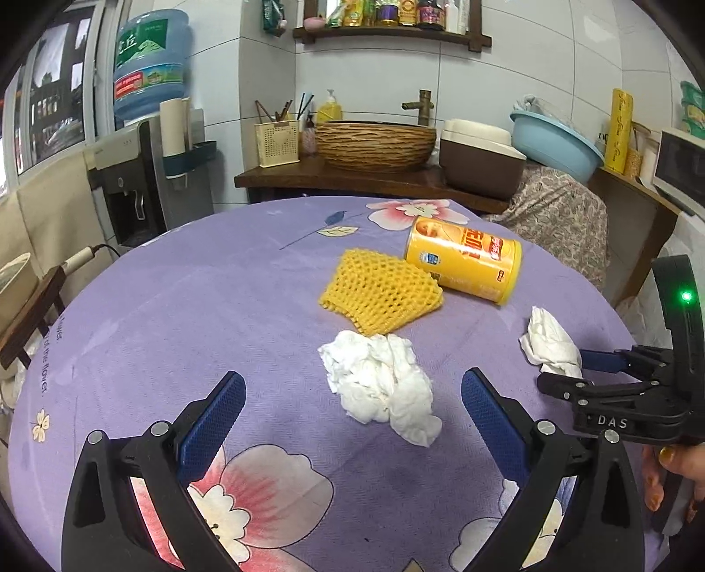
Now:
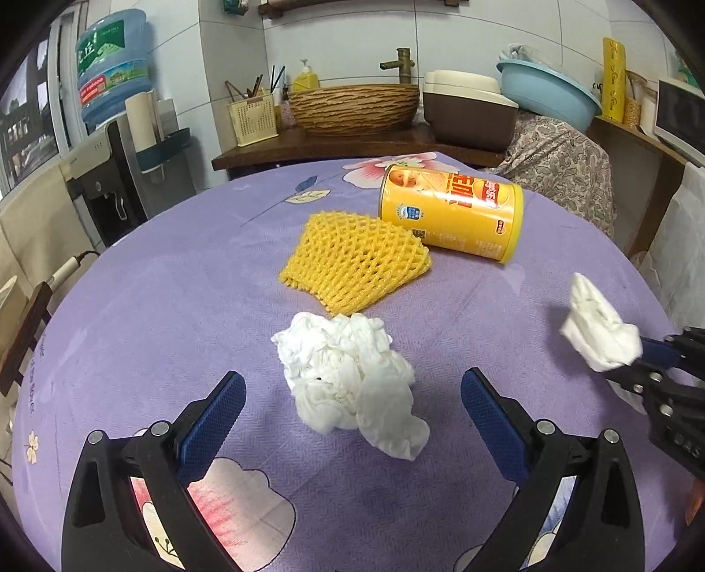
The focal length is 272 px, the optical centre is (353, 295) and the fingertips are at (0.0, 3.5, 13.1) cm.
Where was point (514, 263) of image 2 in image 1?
[509, 305]
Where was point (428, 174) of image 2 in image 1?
[447, 227]
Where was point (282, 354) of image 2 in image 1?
[326, 362]
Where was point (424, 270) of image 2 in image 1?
[437, 306]
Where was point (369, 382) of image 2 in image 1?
[400, 385]
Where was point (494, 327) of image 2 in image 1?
[490, 354]
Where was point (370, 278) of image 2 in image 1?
[396, 309]
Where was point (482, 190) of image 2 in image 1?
[489, 244]
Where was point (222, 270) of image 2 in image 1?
[265, 288]
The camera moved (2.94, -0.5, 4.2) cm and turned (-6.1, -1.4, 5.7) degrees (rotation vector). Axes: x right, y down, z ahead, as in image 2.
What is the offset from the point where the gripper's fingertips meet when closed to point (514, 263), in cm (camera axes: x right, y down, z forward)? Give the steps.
Same point in image 1: (509, 305)
Lens distortion: too large to triangulate
Estimated depth ≈ 20.4 cm
Right of the camera ≈ 13.9 cm
Down from the camera ≈ -2.8 cm
From the fingertips = (right, down, depth) - fingertips = (13.9, -2.8, 20.4) - (0.0, 3.5, 13.1) = (13.9, -6.3, 7.3) cm
Between the fingers? no
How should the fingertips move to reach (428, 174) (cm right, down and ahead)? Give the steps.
Same point in image 1: (447, 227)
Lens distortion: significant, but it mostly cancels in the depth
Without the rotation = (447, 227) rotated by (6.1, 1.4, -5.7) degrees = (449, 185)
Parallax in x = 449 - 428 = 21 px
Pixels from centre = 449 - 353 = 96 px
Depth = (focal length × move right - pixels from centre × move ahead) / parallax = (272 × 2.94 - 96 × 4.2) / 21 = (799.68 - 403.2) / 21 = 396.48 / 21 = 18.9 cm
Right of the camera ≈ 5.7 cm
Down from the camera ≈ -9.4 cm
From the fingertips = (right, down, depth) - fingertips = (5.7, -9.4, 18.9) - (0.0, 3.5, 13.1) = (5.7, -12.9, 5.8) cm
Between the fingers? no
